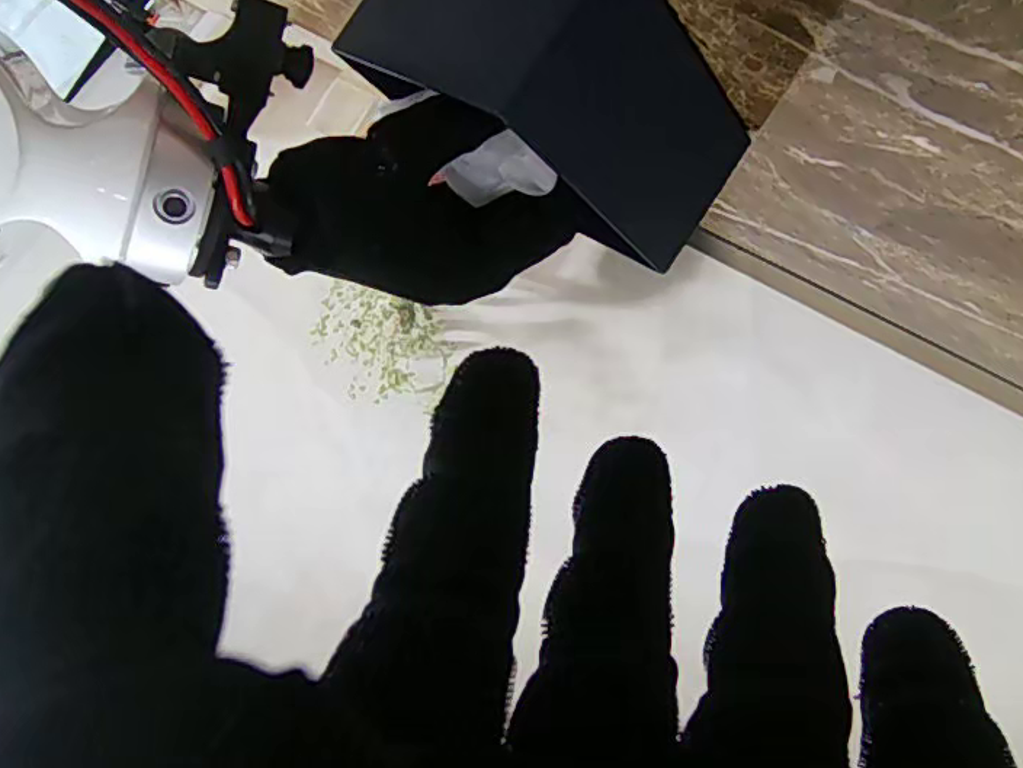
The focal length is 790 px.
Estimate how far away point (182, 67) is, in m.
0.295
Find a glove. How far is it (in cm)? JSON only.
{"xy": [388, 230], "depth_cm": 32.2}
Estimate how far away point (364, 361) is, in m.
0.781
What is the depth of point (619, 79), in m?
0.296
